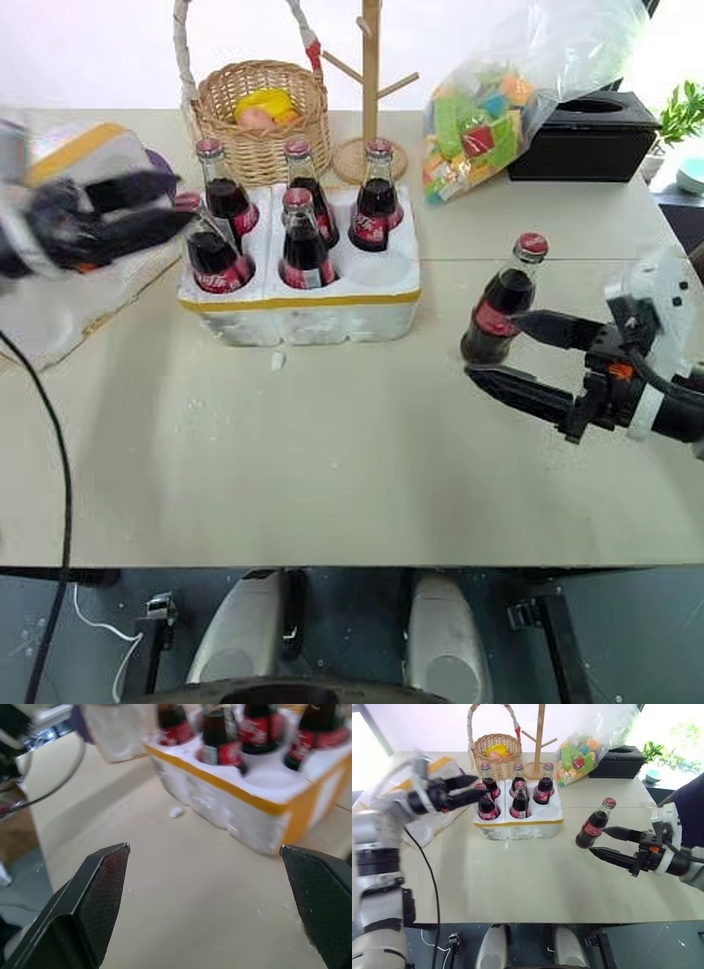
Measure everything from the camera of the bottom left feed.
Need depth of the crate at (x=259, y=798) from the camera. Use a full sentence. The camera is separated from the crate at (x=259, y=798) by 20.2cm.
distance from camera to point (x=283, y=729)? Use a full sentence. In this image, the depth of point (x=283, y=729) is roughly 28.6cm.
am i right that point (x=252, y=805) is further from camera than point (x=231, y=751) No.
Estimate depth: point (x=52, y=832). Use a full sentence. Point (x=52, y=832) lies at roughly 41.1cm from the camera.
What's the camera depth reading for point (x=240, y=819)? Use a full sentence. Point (x=240, y=819) lies at roughly 25.1cm from the camera.
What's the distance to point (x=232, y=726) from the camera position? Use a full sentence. Point (x=232, y=726) lies at roughly 25.0cm from the camera.
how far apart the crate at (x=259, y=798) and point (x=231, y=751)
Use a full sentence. Measured in 3D, the distance from the crate at (x=259, y=798) to point (x=231, y=751) is 8.6cm.
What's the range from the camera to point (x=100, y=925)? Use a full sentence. The z-distance from the camera to point (x=100, y=925) is 6.8cm.
